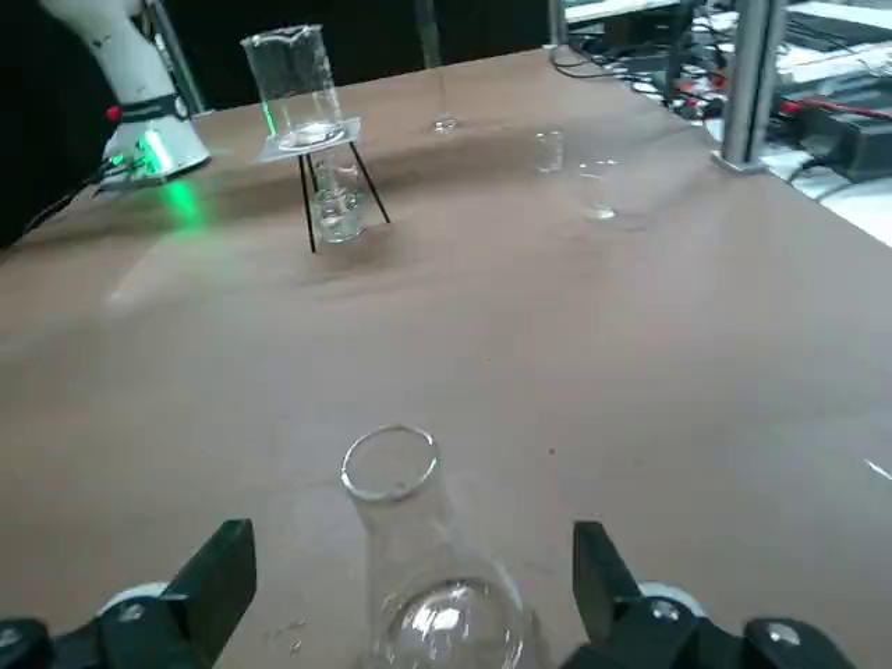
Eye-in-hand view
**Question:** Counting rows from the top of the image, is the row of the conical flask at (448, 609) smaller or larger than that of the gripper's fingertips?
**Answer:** larger

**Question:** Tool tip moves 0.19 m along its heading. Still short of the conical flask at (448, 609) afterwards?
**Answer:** no

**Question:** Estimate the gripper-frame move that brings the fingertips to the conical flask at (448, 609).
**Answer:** 0.008 m to the right; 0.110 m down; 0.126 m forward

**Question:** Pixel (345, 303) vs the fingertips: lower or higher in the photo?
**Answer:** higher

